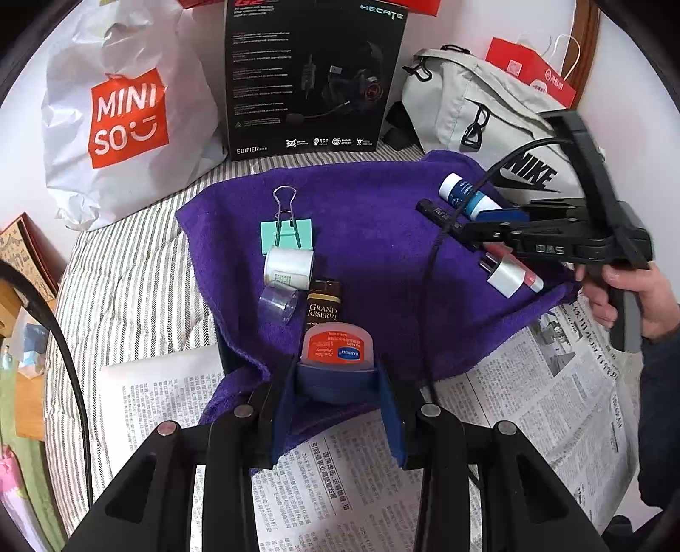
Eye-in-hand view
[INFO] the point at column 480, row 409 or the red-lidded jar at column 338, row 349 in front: the red-lidded jar at column 338, row 349
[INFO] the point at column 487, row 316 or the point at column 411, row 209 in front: the point at column 487, row 316
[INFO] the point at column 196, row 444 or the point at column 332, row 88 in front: the point at column 196, row 444
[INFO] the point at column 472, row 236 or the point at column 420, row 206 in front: the point at column 472, row 236
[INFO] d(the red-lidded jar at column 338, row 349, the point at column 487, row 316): 6.1 inches
